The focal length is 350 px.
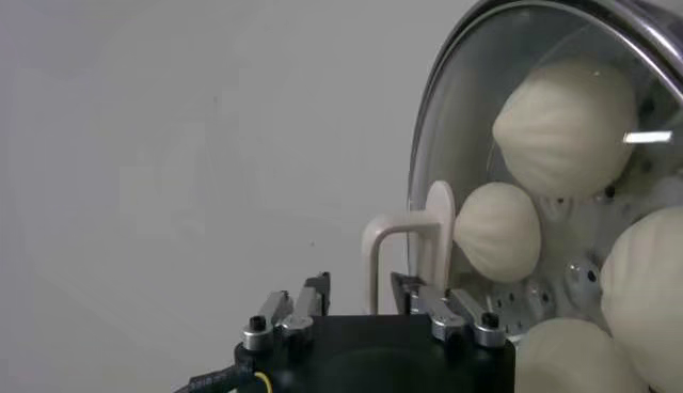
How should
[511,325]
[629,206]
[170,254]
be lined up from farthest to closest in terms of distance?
[170,254], [511,325], [629,206]

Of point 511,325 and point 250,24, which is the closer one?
point 511,325

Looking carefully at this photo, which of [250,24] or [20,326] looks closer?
[250,24]

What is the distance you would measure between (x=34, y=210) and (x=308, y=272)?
420mm

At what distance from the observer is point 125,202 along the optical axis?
526mm

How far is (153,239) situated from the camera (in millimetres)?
537

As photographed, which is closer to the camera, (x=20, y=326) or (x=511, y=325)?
(x=511, y=325)

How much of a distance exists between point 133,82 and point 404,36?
15.81 inches

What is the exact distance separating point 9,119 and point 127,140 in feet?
0.529

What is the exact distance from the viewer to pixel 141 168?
0.521 metres

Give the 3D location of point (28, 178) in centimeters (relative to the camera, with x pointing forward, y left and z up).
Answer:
(51.0, 46.6, 3.1)

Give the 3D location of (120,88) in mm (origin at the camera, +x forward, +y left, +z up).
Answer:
(503, 326, 161)

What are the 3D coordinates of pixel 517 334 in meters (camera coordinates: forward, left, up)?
(0.288, -0.142, -0.111)

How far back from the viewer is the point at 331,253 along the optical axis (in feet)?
1.850

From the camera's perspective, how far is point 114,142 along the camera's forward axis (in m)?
0.513

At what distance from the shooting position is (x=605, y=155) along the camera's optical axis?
0.177 m

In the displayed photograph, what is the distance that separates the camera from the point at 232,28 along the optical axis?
1.637ft

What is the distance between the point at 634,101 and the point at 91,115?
0.616m

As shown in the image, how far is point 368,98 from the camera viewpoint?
529mm

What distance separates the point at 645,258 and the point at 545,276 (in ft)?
0.424

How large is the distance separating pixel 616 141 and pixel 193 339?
0.604m

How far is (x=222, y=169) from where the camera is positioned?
530 mm

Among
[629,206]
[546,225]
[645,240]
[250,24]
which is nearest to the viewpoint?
[645,240]
